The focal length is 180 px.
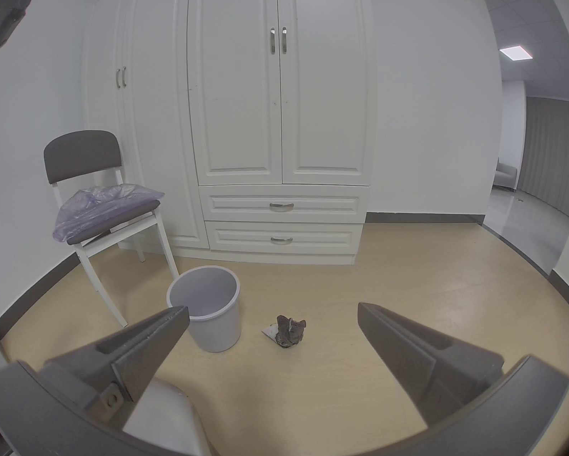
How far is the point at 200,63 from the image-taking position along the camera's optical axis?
548 millimetres

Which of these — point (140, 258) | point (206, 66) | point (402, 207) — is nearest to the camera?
point (206, 66)

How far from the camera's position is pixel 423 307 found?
0.709 metres

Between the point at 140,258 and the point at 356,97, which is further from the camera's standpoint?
the point at 140,258

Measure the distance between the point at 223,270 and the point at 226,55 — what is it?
2.759 ft

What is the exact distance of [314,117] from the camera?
2.172ft

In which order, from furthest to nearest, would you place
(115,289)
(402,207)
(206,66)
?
1. (402,207)
2. (115,289)
3. (206,66)

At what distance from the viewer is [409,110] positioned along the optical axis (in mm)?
1067

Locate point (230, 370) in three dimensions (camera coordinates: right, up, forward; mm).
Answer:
(-165, -467, 505)

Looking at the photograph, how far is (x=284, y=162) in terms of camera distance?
2.469 ft

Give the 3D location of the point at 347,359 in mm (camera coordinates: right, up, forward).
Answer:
(218, -446, 547)

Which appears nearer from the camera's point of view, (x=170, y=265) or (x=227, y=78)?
(x=227, y=78)

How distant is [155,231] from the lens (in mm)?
953

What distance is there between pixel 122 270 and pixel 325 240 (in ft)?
3.917

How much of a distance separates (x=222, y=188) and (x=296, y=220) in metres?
0.374

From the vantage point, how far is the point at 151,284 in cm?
80.8

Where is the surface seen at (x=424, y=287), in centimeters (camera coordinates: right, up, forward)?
(72.1, -31.2, 81.5)

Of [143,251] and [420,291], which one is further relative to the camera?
[143,251]

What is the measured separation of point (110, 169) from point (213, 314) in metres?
0.964

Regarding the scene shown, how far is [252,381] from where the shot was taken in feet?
1.574

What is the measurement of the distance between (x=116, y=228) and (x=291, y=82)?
125.7 centimetres

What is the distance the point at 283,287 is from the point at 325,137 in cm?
68.7

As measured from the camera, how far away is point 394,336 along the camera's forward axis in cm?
6.6
